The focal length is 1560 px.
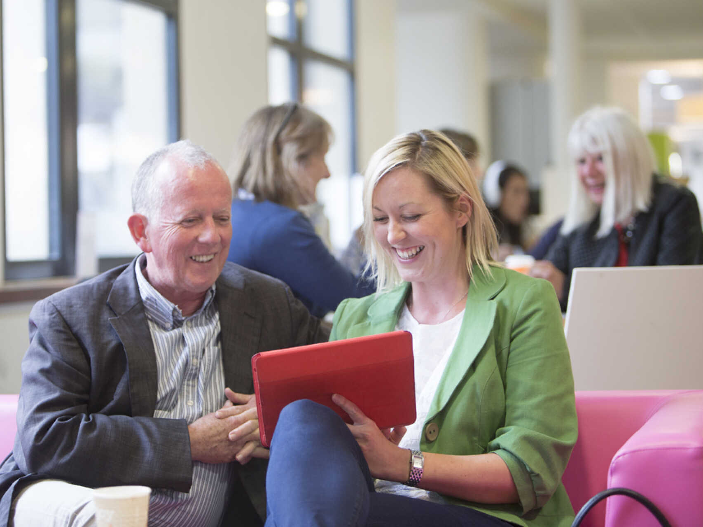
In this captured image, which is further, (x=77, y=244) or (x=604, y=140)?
(x=77, y=244)

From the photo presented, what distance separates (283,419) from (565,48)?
17503 millimetres

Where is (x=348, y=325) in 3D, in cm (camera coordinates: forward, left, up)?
(363, 1, -14)

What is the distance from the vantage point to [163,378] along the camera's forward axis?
347cm

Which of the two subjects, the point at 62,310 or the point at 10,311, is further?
the point at 10,311

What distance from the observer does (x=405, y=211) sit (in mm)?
3331

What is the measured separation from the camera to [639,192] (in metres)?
5.58

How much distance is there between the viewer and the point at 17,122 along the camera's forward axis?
23.0ft

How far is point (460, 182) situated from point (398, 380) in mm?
615

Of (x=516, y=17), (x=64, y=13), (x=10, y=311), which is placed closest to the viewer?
(x=10, y=311)

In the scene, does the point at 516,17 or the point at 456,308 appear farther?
the point at 516,17

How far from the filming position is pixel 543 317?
3116mm

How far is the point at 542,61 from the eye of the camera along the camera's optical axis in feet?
86.1

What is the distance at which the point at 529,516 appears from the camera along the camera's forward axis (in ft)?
10.0

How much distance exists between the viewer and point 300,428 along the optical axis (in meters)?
2.69

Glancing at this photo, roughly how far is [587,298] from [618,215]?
1.50 metres

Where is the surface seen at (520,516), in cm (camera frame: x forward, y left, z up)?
(302, -33, -49)

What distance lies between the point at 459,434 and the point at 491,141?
1956cm

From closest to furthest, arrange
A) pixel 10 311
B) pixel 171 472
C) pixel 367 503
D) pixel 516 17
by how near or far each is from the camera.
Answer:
pixel 367 503, pixel 171 472, pixel 10 311, pixel 516 17

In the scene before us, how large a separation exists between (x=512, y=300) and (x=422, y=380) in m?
0.28

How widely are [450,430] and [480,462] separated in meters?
0.19

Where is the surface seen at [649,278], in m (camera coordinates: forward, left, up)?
(4.19, -0.80, -0.04)

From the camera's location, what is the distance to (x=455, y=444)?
3121 mm
